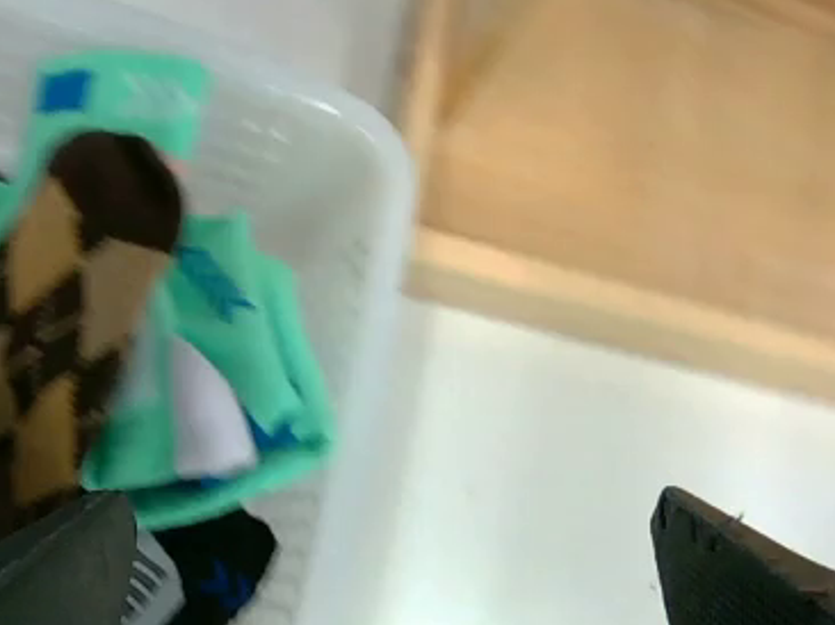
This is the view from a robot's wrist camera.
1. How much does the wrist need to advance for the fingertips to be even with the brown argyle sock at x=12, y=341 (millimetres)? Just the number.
116
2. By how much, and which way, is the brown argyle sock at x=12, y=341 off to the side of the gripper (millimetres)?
120 left
